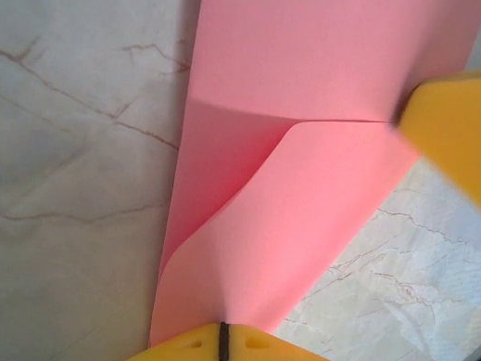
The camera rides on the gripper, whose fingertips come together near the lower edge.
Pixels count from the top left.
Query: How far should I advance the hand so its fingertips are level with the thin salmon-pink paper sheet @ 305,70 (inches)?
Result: 0.4 in
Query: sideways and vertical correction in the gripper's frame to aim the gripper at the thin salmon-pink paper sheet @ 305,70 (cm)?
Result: Right by 1.6 cm, then up by 6.5 cm
